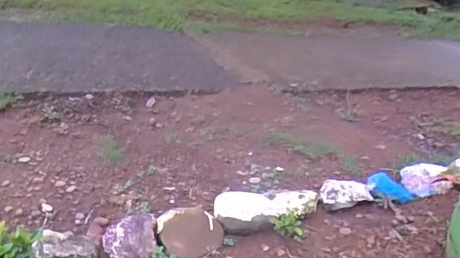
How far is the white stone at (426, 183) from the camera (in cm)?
110.5
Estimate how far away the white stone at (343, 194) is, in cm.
103.1
